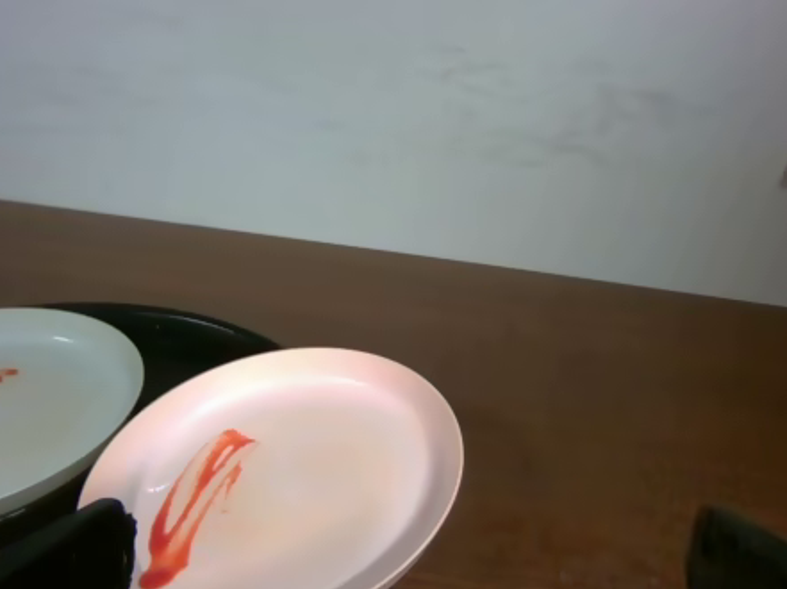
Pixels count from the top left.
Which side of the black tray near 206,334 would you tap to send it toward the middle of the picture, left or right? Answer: left
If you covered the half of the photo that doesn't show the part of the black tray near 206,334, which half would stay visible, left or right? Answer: left
